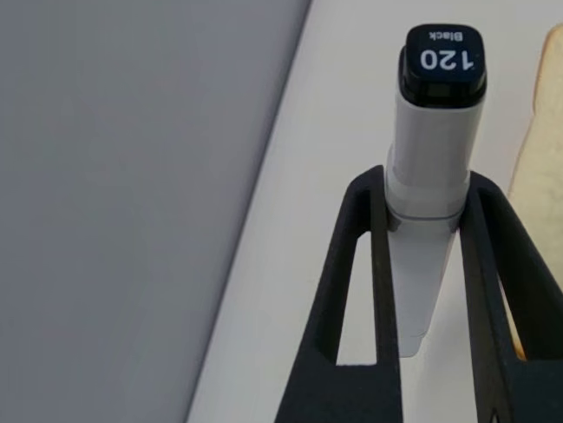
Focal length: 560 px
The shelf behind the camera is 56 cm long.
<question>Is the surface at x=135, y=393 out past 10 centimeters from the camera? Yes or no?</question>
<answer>Yes</answer>
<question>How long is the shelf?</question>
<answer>The shelf is 56 cm long.</answer>
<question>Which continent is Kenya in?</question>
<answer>Africa</answer>
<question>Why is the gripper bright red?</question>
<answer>The gripper is actually black, not red.</answer>
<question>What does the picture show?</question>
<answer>A black gripper holds a white marker with a black cap above a white surface, with a grey area on the left and a pale yellowish object at the right edge.</answer>
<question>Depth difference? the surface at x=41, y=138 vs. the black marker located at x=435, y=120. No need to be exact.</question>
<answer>About 16 centimeters</answer>
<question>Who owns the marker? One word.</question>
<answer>Unknown</answer>
